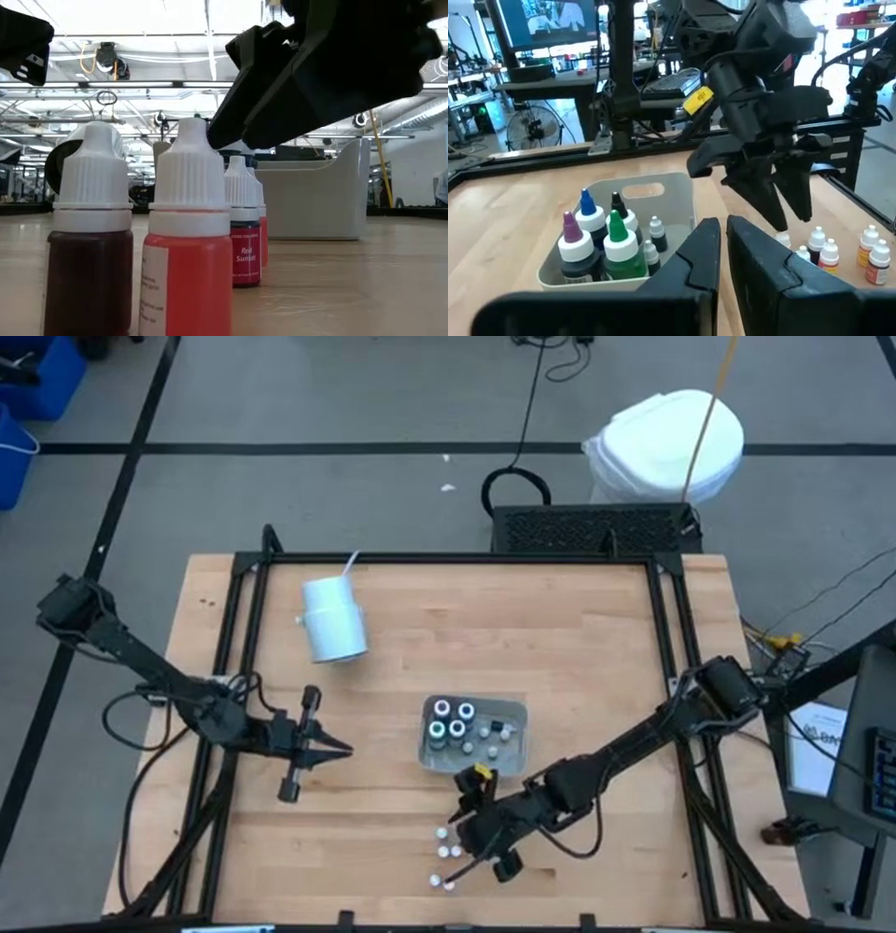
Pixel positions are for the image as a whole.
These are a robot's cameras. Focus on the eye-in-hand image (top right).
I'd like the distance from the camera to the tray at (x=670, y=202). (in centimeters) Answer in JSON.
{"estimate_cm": 42.2}
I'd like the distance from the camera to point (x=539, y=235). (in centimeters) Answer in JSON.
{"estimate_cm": 46.5}
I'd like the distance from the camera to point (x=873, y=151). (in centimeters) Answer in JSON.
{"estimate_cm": 258.0}
